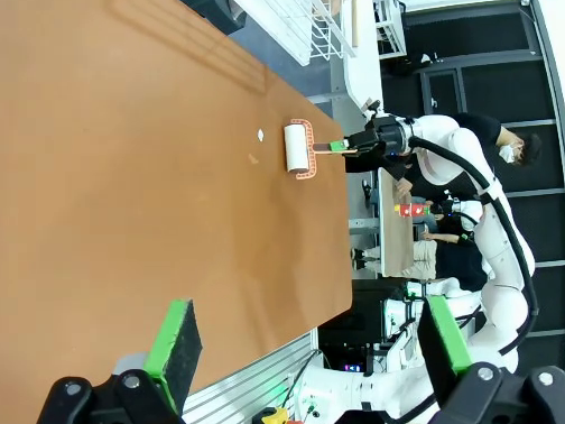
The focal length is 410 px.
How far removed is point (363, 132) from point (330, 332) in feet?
4.551

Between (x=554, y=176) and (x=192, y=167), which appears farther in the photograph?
(x=554, y=176)

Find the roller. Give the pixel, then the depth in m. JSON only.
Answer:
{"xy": [297, 148], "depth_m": 0.875}

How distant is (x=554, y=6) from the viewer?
9.035 feet

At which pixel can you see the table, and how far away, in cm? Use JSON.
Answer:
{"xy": [114, 145], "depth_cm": 45.7}

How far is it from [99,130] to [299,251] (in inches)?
23.31

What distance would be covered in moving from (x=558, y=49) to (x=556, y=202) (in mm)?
1346

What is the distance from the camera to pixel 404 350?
2.103m

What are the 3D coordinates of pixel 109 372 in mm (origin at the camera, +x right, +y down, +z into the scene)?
(-201, 186, 416)

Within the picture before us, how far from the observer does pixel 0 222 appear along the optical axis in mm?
313

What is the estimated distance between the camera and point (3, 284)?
1.021ft

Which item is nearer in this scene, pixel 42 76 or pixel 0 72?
pixel 0 72

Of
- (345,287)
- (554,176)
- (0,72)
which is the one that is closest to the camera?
(0,72)

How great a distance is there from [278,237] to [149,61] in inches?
17.68

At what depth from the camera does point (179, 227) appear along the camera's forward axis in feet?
1.839

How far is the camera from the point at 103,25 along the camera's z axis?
43.4cm

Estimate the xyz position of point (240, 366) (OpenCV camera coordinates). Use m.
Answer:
(-0.074, 0.266, 0.666)

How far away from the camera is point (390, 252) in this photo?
2.045 metres

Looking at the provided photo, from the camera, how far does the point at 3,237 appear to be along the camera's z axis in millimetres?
317
